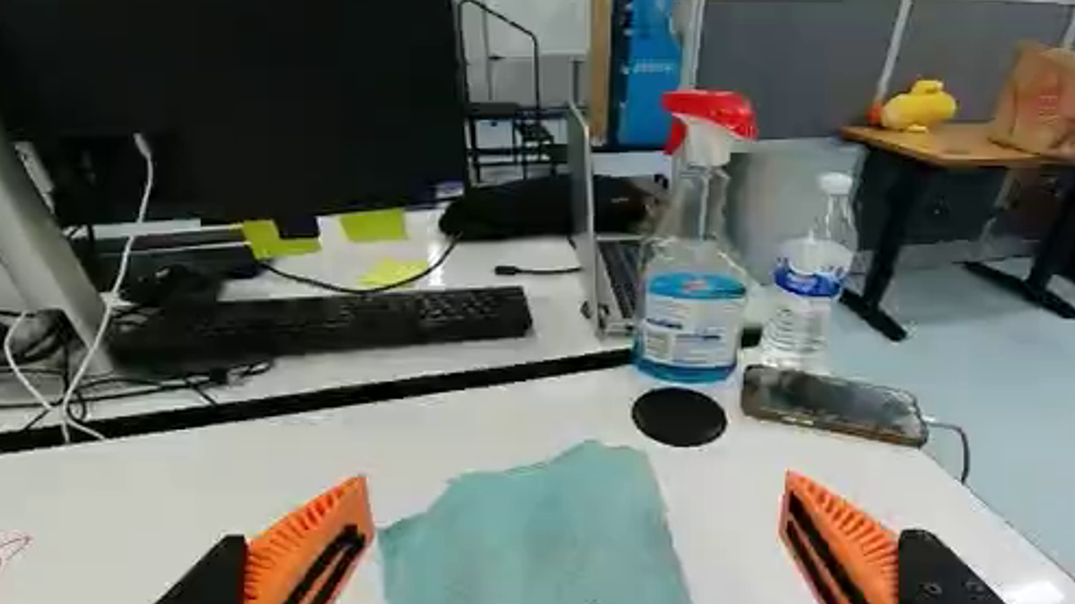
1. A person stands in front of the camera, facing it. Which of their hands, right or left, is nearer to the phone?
left
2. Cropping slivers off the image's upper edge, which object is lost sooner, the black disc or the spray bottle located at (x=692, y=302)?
the spray bottle
